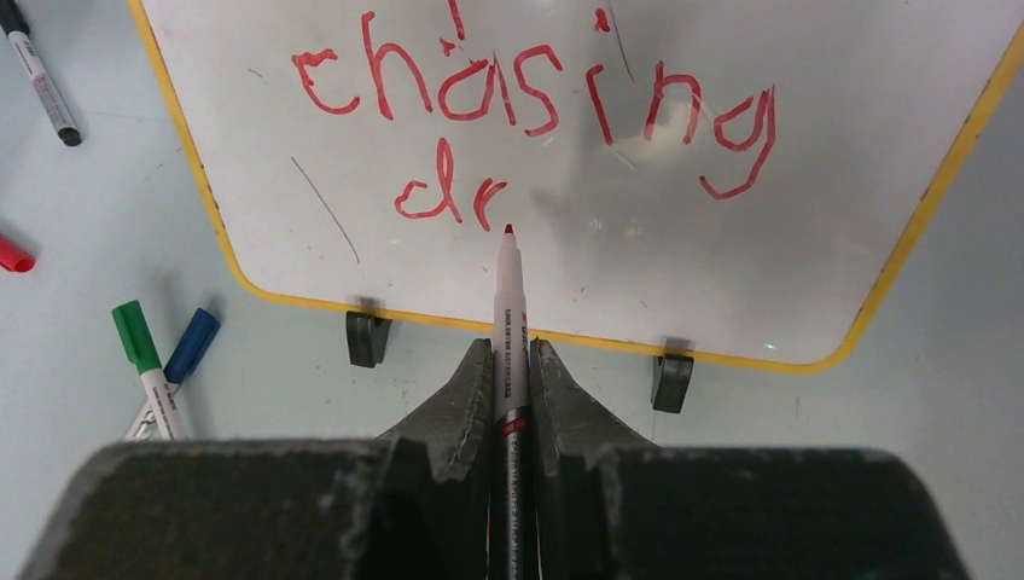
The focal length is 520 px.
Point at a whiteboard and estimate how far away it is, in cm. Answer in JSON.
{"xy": [702, 144], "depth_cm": 19.1}
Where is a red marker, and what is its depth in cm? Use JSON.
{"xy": [16, 260], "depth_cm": 31.0}
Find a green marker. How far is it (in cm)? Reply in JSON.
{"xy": [129, 319], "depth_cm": 27.3}
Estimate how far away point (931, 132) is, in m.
0.174
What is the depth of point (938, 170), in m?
0.181
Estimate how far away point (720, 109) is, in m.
0.183
